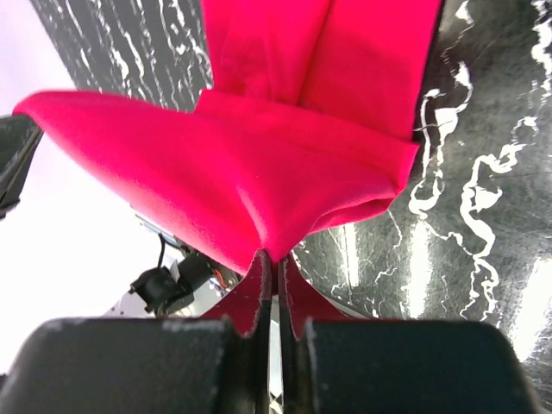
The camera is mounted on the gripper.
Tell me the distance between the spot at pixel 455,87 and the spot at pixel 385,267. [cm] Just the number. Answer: 19.2
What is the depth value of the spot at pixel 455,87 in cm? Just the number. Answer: 20.5
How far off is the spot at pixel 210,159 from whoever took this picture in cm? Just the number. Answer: 18.3
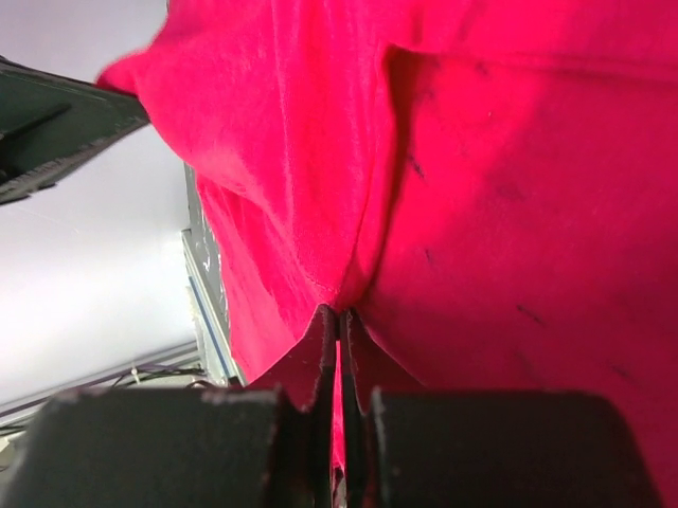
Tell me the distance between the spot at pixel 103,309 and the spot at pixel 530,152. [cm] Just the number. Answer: 63.4
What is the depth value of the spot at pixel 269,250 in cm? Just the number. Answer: 21.3
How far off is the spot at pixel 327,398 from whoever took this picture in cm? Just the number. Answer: 7.3
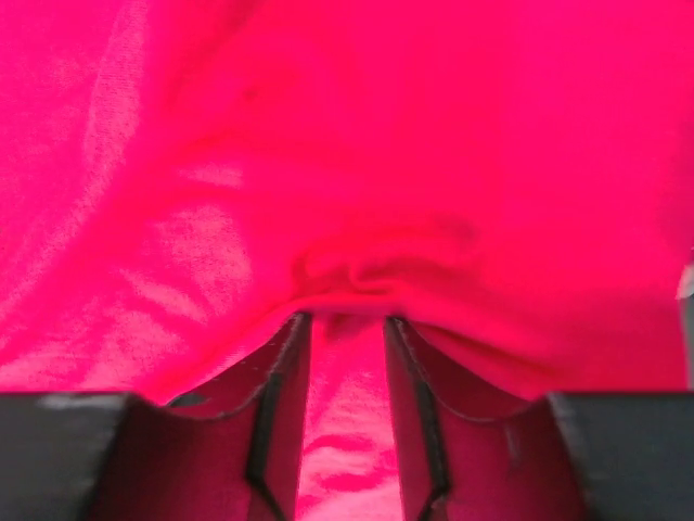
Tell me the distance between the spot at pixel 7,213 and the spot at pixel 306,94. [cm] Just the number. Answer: 11.2
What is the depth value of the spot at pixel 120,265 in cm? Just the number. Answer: 15.1
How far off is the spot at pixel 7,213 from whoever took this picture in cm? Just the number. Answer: 14.6
